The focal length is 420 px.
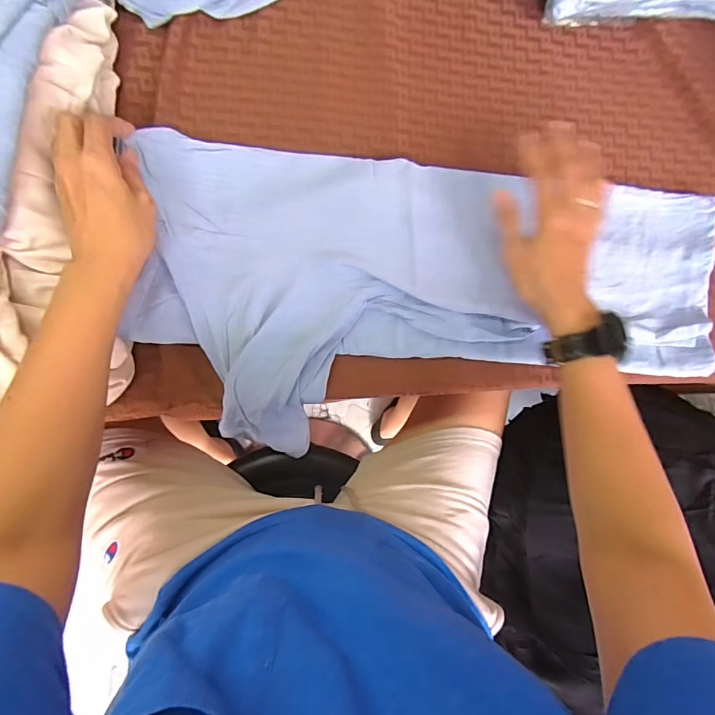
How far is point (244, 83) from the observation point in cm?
48.4

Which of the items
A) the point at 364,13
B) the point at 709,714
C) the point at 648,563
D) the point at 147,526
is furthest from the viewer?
the point at 364,13

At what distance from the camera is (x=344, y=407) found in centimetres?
107.6

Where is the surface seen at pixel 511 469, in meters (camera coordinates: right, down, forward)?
(0.206, 0.151, 0.548)

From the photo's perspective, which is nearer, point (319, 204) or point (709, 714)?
point (709, 714)

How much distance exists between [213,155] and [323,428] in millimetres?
795

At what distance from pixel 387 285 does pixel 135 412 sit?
290 mm

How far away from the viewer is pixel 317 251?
449 millimetres

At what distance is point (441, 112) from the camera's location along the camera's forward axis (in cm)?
50.2

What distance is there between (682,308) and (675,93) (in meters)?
0.26

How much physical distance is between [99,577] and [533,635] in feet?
1.72

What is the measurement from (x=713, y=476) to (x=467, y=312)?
0.35 m

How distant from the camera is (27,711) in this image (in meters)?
0.20

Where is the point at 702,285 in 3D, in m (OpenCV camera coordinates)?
(0.396, -0.081, 0.483)

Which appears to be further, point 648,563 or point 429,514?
point 429,514

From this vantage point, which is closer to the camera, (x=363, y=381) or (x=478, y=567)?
(x=363, y=381)

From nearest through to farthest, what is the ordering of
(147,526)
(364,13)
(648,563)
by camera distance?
(648,563), (147,526), (364,13)

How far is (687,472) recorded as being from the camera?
0.48m

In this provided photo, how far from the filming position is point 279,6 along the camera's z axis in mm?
502

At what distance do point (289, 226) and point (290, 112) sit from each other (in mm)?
134

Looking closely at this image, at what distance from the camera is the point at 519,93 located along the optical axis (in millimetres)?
515

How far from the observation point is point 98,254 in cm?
34.9

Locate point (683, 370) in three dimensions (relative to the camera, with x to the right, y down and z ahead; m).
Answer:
(0.370, 0.017, 0.470)
